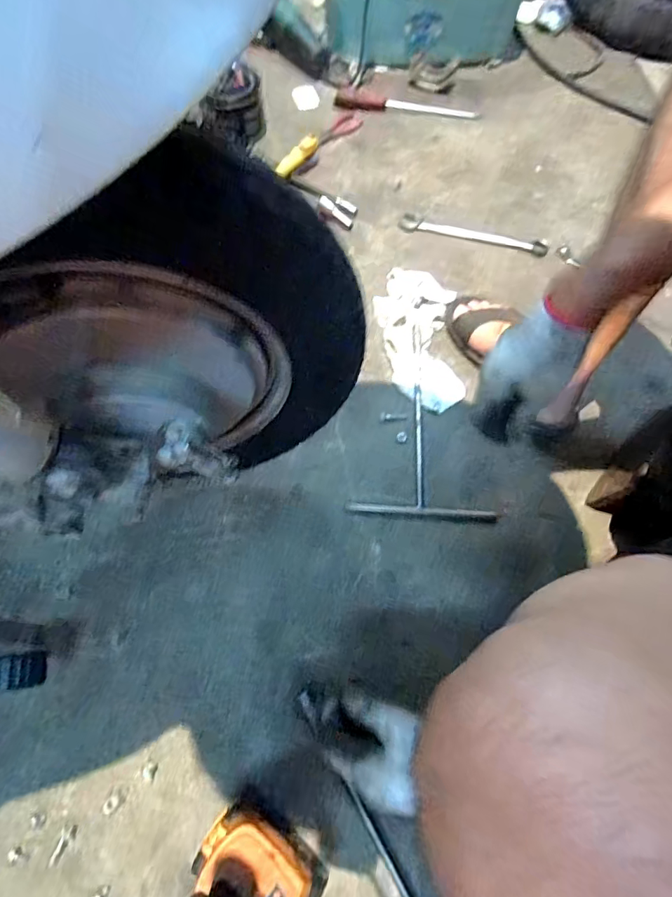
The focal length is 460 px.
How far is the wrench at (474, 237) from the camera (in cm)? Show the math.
Edge pixels: (400, 221), (549, 249)
Physical span parallel to the image plane: about 26.8 cm
Apparent span = sqrt((549 - 400)^2 + (249 - 221)^2) = 152 px
Distance = focal length * physical span / apparent span = 460 * 26.8 / 152 = 81.1 cm
